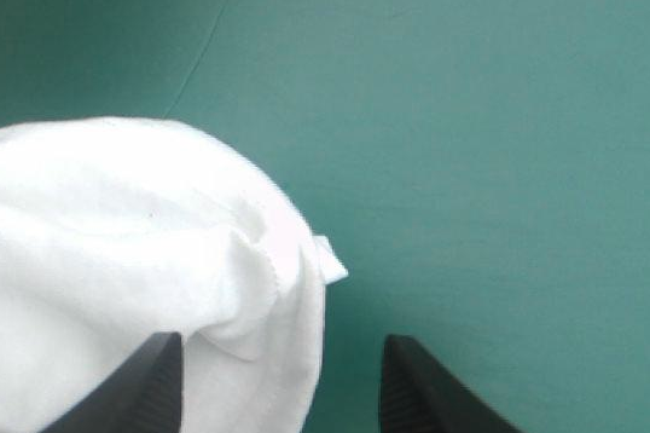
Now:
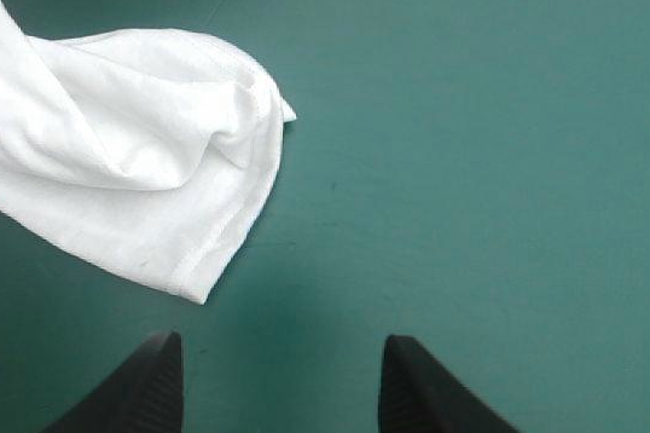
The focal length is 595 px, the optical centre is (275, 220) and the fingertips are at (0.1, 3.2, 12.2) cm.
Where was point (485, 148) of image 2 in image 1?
out of view
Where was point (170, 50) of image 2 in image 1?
[108, 164]
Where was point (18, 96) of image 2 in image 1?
out of view
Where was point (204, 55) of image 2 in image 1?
[172, 171]
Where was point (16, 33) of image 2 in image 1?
out of view
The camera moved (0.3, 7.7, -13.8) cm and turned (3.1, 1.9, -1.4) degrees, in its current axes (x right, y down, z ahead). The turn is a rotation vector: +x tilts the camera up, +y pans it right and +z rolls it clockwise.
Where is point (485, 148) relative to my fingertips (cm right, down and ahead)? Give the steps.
Same point in image 1: out of view, so can't triangulate
Estimated depth ≈ 31.1 cm
Right of the camera = (x - centre x) × depth / focal length = (485 - 275) × 31.1 / 595 = 11.0 cm
Down from the camera = (y - centre y) × depth / focal length = (148 - 220) × 31.1 / 595 = -3.8 cm
Offset = (right, down, depth) - fingertips = (11.0, -3.8, 31.1) - (0.1, 3.2, 12.2) = (10.9, -7.0, 18.9) cm
Between the fingers? no
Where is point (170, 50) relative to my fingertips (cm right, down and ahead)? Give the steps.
Same point in image 1: (108, 164)
Lens distortion: small
With the camera's turn undone = (108, 164) rotated by (-3.1, -1.9, 1.4) degrees = (88, 192)
Shift in y = 192 - 50 = 142 px
Pixels from centre = 192 - 220 = -28 px
Depth = (focal length × move down - pixels from centre × move ahead) / shift = (595 × 7.7 - (-28) × (-13.8)) / 142 = (4581.5 - 386.4) / 142 = 4195.1 / 142 = 29.5 cm
Right of the camera = (x - centre x) × depth / focal length = (170 - 275) × 29.5 / 595 = -5.2 cm
Down from the camera = (y - centre y) × depth / focal length = (50 - 220) × 29.5 / 595 = -8.4 cm
Offset = (right, down, depth) - fingertips = (-5.2, -8.4, 29.5) - (0.1, 3.2, 12.2) = (-5.3, -11.6, 17.3) cm
Between the fingers? no
